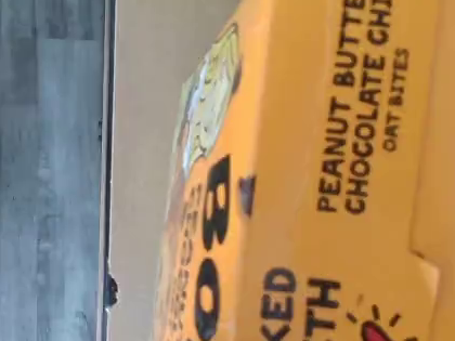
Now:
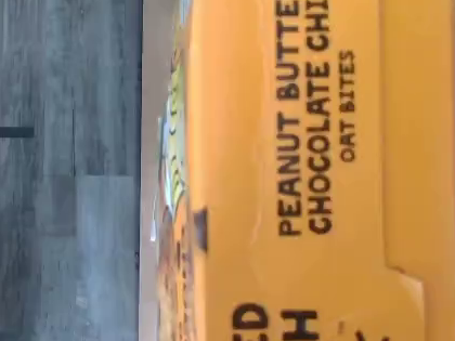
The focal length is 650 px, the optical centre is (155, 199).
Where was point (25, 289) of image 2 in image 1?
out of view
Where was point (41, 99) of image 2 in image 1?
out of view
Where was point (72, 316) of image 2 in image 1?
[34, 188]
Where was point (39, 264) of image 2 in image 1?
out of view
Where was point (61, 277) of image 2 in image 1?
[22, 147]
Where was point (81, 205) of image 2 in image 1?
[43, 71]
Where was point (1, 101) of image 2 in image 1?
out of view
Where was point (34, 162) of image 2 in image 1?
out of view
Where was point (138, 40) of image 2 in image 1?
out of view
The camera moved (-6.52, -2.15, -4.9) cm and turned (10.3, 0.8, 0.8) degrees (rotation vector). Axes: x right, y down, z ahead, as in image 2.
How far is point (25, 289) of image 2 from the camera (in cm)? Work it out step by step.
In image 1: out of view, so can't triangulate
Depth by eye ~ 101.8 cm
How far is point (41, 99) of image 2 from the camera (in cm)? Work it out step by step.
In image 1: out of view, so can't triangulate
Depth by eye ~ 108.0 cm
